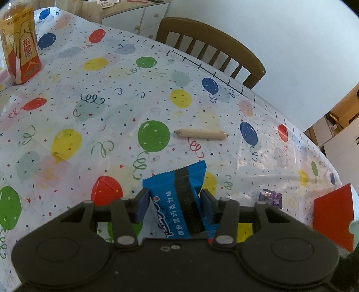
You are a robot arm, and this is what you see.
Need depth of the blue snack packet near (166, 182) from the camera. Answer in centimetres. A rough figure will do. Spell it out.
=> fourteen centimetres
Estimate depth: pixel (180, 75). Answer in centimetres. A rough figure will do. Spell it out.
=> thirty centimetres
Is the camera more than 10 centimetres away from the balloon-print tablecloth near (112, 108)?
=> yes
Checking: how far is pixel (123, 126) from my camera right now in centimetres? A rough figure will do. Spell it out.
=> twenty-one centimetres
Find the distance between the tan sausage stick near (201, 134) and the camera. Answer in centimetres. A rough figure will do. Spell it out.
=> twenty-four centimetres
What's the camera's distance to pixel (119, 110) in centimetres? A rough figure will do. Spell it out.
=> twenty-two centimetres
Tell which is farther away: pixel (188, 40) or pixel (280, 139).
=> pixel (188, 40)
Not the pixel distance, the real one: how far is the blue snack packet near (166, 182) from the balloon-print tablecloth near (112, 108) in centimetres? A rough figure will do. Spell it out.
=> fourteen centimetres
